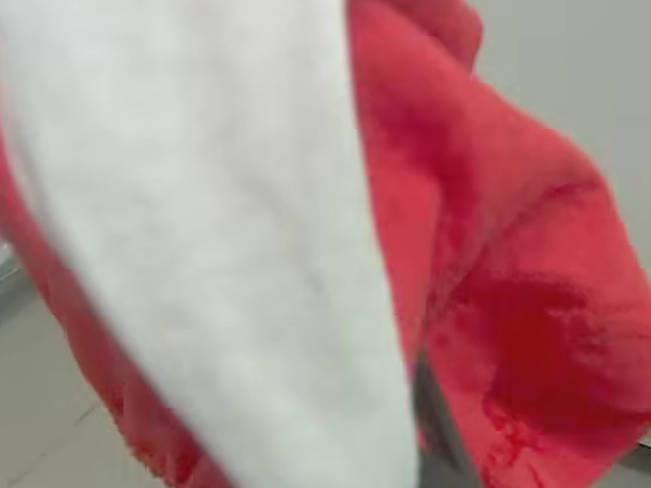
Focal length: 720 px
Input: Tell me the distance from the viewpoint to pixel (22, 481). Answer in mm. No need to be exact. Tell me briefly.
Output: Roughly 696 millimeters.
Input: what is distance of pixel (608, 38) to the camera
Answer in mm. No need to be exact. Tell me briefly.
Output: I'd say 527 millimeters.
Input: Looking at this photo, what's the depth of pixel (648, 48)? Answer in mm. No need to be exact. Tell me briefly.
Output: It's 518 millimeters away.
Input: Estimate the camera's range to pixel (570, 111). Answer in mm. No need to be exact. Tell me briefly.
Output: 563 millimeters, roughly.
